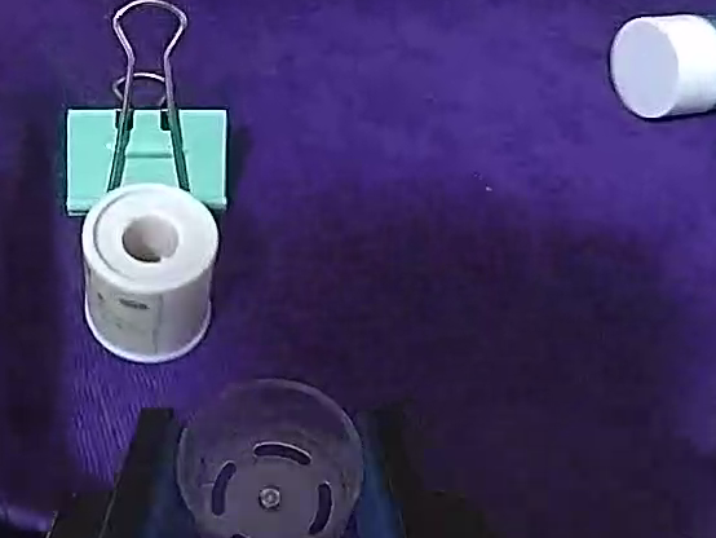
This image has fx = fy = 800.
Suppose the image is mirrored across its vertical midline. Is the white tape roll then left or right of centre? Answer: right
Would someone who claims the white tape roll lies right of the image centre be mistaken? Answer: yes
